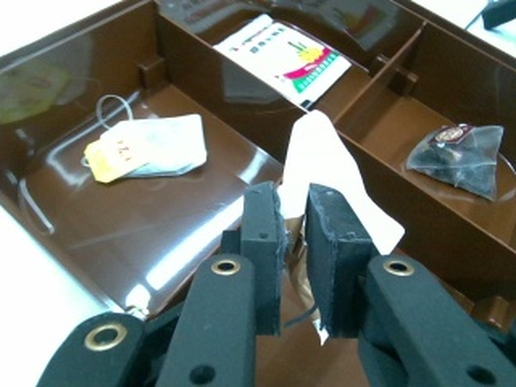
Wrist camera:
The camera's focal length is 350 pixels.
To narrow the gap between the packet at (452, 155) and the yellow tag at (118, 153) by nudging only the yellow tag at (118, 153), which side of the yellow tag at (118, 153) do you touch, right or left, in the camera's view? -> left
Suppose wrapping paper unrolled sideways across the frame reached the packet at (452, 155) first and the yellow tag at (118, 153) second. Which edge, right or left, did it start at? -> right
